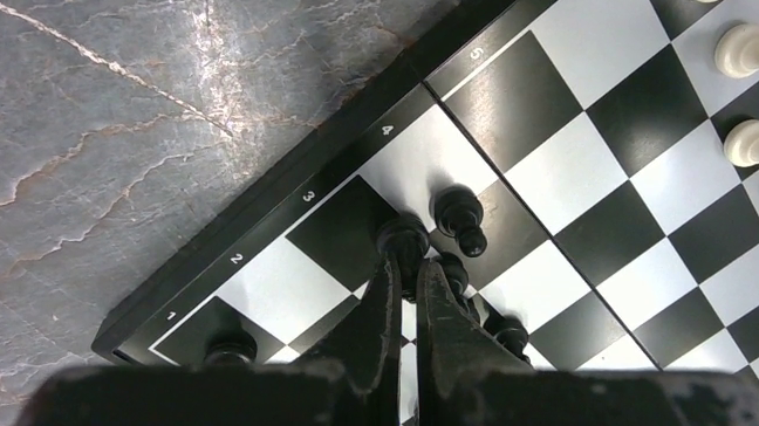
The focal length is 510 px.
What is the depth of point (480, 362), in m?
0.075
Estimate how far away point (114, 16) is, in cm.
13.8
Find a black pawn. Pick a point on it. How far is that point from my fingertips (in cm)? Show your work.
Where the fingertips would meet: at (412, 270), depth: about 14.9 cm
Black pawn: at (456, 203), depth: about 15.8 cm
Forward = object depth - fingertip depth = 15.8 - 14.9 = 0.9 cm
Right of the fingertips: about 1.4 cm
Down from the fingertips: about -2.0 cm
Total distance = sqrt(forward^2 + right^2 + down^2) = sqrt(0.9^2 + 1.4^2 + (-2.0)^2) = 2.6 cm
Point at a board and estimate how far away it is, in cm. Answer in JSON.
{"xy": [560, 105], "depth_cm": 15.4}
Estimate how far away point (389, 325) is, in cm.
9.3
